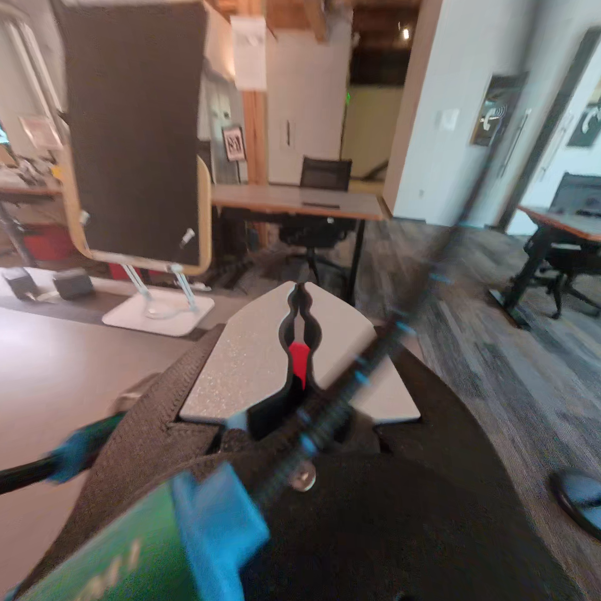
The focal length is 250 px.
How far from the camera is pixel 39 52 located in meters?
3.93

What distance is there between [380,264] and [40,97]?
19.939 ft

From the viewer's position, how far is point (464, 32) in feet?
10.17

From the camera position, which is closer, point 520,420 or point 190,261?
point 190,261

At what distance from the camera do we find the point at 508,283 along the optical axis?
2.50m

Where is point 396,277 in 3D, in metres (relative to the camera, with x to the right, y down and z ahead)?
(0.954, -0.226, 2.516)

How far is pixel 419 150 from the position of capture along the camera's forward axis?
3808 mm

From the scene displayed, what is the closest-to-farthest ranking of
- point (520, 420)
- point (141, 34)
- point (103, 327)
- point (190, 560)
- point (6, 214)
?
point (190, 560) < point (141, 34) < point (103, 327) < point (6, 214) < point (520, 420)

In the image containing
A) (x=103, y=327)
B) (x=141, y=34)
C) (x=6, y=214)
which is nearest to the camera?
(x=141, y=34)

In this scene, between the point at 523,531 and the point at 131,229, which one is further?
the point at 131,229

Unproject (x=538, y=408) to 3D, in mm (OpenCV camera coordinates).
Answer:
(1231, 557, 1306)

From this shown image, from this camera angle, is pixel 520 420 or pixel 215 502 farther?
pixel 520 420

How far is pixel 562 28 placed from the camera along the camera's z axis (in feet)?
9.60

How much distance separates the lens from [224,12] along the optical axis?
4920 millimetres

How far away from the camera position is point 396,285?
2381 millimetres

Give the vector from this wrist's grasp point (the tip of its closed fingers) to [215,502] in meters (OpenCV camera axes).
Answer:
(-0.015, 0.045, -0.099)

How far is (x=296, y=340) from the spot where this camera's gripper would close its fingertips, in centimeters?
45.5

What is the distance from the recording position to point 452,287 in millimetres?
2390

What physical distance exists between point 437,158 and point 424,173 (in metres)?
0.24

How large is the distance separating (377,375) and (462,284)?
284.8cm

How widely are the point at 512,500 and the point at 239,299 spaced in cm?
71.1

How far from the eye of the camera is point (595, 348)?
5.632 ft

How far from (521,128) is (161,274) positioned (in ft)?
16.03

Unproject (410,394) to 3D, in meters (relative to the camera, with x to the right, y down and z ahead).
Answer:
(0.031, 0.026, 0.070)

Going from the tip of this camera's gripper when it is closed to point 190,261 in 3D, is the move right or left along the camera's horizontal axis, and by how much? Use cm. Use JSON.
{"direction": "left", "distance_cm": 22.8}

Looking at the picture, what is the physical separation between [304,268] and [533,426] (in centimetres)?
193.7

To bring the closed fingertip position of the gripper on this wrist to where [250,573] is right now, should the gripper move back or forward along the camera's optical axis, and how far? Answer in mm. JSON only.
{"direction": "back", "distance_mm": 106}
